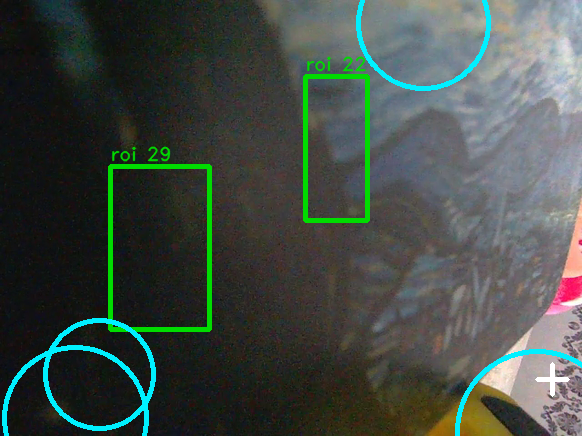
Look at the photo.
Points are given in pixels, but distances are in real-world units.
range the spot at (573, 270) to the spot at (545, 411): 48.0 cm
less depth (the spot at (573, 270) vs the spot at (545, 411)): The spot at (573, 270)
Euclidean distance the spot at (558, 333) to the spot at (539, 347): 3.8 cm
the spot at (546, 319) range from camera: 61.9 cm
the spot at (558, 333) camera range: 60.0 cm
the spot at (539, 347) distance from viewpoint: 60.5 cm
